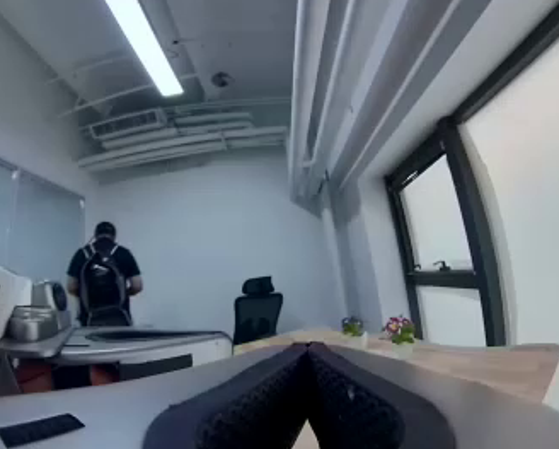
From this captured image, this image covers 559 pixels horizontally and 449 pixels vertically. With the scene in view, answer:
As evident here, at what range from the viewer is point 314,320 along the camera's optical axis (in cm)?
298.3

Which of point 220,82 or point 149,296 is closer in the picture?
point 220,82

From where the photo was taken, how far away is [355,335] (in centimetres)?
100.6

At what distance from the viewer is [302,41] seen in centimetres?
94.3

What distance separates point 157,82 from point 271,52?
4.031ft

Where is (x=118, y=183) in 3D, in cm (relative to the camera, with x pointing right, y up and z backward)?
(-232.6, 57.8, -342.0)

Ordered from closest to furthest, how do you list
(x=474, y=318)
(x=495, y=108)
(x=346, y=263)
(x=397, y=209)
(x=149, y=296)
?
(x=495, y=108)
(x=474, y=318)
(x=397, y=209)
(x=346, y=263)
(x=149, y=296)

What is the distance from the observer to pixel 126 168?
346.6cm

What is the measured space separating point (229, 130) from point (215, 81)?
72.8cm

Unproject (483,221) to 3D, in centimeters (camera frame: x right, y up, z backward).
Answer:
(102.6, 1.6, -106.8)

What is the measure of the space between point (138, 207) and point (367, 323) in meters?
3.19

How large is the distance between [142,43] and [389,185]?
7.591ft

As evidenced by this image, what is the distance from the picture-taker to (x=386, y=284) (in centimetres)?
198.0

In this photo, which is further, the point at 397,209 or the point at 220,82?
the point at 220,82

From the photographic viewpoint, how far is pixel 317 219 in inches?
127.41

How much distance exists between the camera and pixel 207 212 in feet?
10.79

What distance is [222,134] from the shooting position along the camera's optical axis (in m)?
3.00

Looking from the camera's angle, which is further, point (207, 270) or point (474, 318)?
point (207, 270)

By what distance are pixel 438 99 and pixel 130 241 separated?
142.83 inches

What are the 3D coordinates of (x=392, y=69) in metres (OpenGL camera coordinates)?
(0.571, 0.809, -1.127)

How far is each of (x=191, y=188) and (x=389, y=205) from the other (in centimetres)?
249.8

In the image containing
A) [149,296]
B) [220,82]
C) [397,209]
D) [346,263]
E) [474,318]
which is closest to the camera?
[474,318]

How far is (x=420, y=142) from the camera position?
1522 millimetres
